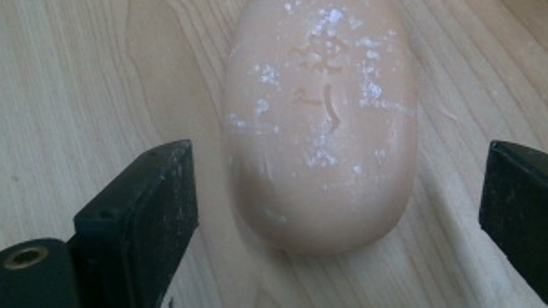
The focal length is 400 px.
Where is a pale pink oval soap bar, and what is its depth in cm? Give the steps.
Location: (320, 107)
Opposite edges: (224, 112), (416, 112)
Size in the image = 416 - 224 = 192 px
Physical size: about 5.5 cm
Depth = focal length * physical size / size in the image = 400 * 5.5 / 192 = 11.5 cm
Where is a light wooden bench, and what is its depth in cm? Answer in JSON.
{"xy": [33, 62], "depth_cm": 14.9}
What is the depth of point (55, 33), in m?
0.151
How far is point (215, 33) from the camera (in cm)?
14.7
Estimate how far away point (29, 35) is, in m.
0.152
